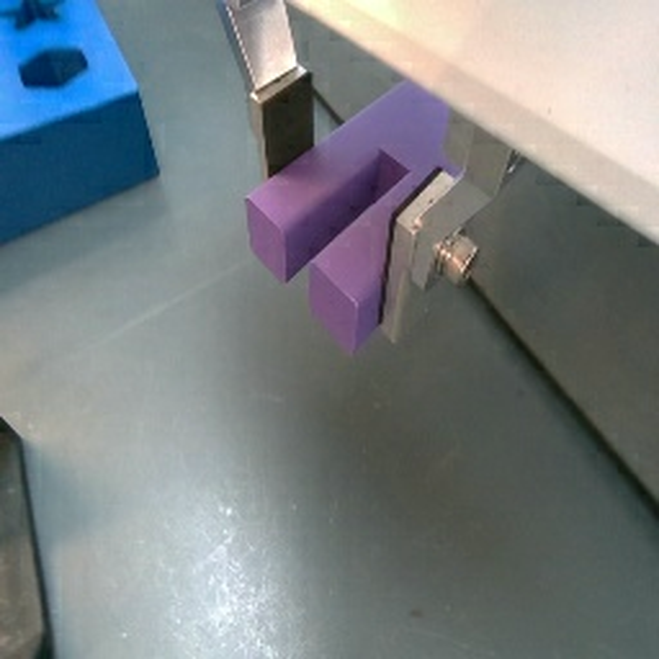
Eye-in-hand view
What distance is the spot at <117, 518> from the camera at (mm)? 183
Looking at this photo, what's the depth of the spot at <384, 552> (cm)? 18.1
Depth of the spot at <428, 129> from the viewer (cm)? 15.8
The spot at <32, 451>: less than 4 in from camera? No
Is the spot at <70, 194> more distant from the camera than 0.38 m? No
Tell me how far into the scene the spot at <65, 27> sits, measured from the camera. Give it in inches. 11.2
